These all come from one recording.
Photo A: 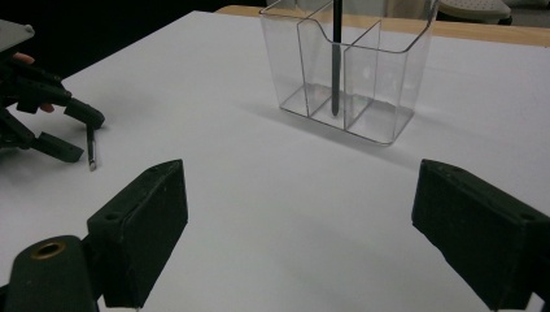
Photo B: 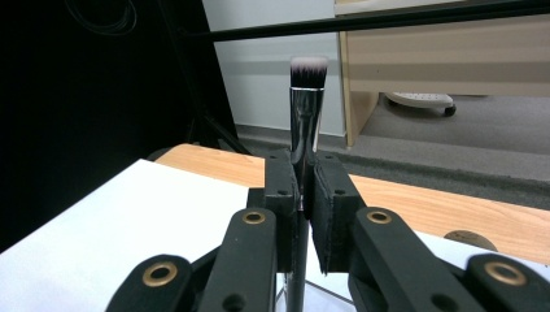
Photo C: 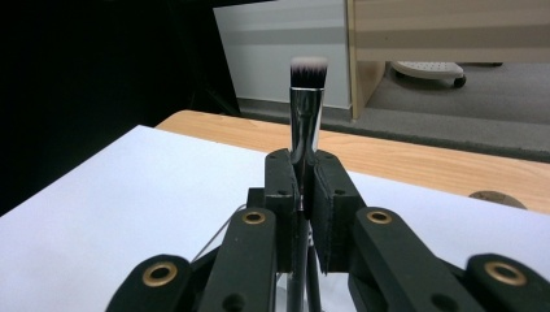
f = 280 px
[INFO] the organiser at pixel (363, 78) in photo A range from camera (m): 0.209
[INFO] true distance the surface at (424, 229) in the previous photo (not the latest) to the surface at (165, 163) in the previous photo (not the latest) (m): 0.464
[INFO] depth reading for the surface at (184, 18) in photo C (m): 1.295
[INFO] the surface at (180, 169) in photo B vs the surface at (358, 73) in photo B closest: surface at (180, 169) in photo B
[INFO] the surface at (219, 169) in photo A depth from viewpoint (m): 0.258
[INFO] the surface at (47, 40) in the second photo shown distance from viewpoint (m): 1.016
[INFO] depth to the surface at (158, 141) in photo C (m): 0.465
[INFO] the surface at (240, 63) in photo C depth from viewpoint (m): 1.579
